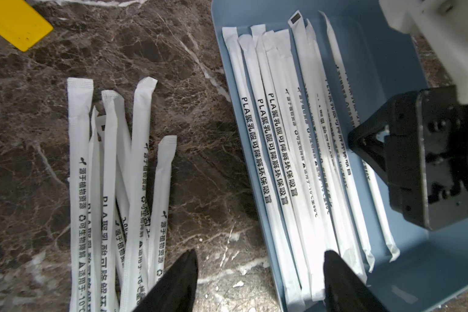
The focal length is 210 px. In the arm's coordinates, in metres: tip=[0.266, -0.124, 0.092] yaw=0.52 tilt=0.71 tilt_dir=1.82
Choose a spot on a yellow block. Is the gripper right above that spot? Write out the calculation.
Yellow block: pixel (15, 11)
Spot straight below the gripper: (233, 228)
Error right in the picture ≈ -0.167 m
Error up in the picture ≈ 0.151 m
Picture right, in the arm's axes = (cos(yaw), sin(yaw)) = (cos(0.52), sin(0.52)) = (0.868, 0.497)
Picture up, in the arm's axes = (-sin(yaw), cos(yaw)) = (-0.497, 0.868)
Move = error right * picture right + error up * picture up = -0.167 * (0.868, 0.497) + 0.151 * (-0.497, 0.868) = (-0.220, 0.048) m
Target = tip + move = (0.266, -0.124) + (-0.220, 0.048) = (0.046, -0.076) m
Length of the move = sqrt((-0.220)^2 + 0.048^2) = 0.225 m
Lined up (within 0.02 m)? 0.225 >= 0.02, so no
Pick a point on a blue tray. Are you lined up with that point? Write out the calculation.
Blue tray: pixel (440, 265)
Spot straight below the gripper: (233, 228)
Error right in the picture ≈ 0.191 m
Error up in the picture ≈ -0.035 m
Picture right, in the arm's axes = (cos(yaw), sin(yaw)) = (cos(0.52), sin(0.52)) = (0.868, 0.497)
Picture up, in the arm's axes = (-sin(yaw), cos(yaw)) = (-0.497, 0.868)
Move = error right * picture right + error up * picture up = 0.191 * (0.868, 0.497) + (-0.035) * (-0.497, 0.868) = (0.183, 0.065) m
Target = tip + move = (0.266, -0.124) + (0.183, 0.065) = (0.449, -0.059) m
Length of the move = sqrt(0.183^2 + 0.065^2) = 0.194 m
Lined up (within 0.02 m)? 0.194 >= 0.02, so no
